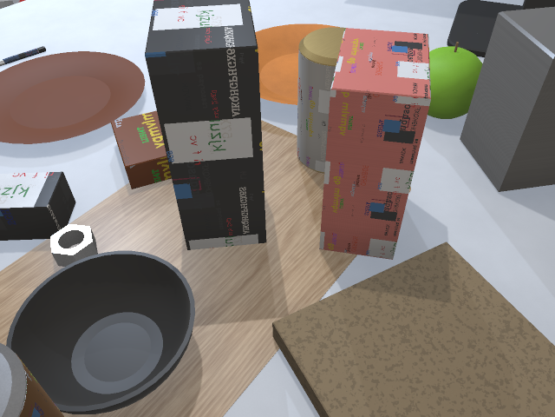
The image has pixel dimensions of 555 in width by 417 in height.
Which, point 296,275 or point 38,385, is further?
point 296,275

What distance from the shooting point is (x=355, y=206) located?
14.47 inches

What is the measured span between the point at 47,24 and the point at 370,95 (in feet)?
2.057

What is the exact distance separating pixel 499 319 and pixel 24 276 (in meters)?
0.362

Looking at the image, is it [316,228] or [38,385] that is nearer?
[38,385]

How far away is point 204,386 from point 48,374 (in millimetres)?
100

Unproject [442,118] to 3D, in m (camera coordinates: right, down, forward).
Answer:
(0.180, -0.098, 0.530)

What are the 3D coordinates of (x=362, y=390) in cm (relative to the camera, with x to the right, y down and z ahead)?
(5.3, 11.2, 30.2)

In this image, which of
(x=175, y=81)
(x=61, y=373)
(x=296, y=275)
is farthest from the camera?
(x=296, y=275)

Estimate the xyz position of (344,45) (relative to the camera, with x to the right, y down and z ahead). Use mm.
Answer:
(47, -114, 343)

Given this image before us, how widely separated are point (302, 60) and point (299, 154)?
3.97 inches

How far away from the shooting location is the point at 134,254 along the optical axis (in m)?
0.354

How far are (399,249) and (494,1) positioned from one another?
0.567 meters

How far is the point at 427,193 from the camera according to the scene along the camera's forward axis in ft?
1.505

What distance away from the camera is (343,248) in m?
0.403

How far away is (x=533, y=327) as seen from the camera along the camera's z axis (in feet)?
1.088

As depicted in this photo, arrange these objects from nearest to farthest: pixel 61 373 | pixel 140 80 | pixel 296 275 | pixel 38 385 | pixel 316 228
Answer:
pixel 38 385 < pixel 61 373 < pixel 296 275 < pixel 316 228 < pixel 140 80

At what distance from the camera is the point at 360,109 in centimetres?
30.9

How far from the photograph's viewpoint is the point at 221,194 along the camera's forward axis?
0.371 metres

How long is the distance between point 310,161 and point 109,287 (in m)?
0.218

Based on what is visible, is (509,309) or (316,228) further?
(316,228)

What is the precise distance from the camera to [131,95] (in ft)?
1.851

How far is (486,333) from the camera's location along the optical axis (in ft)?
1.080
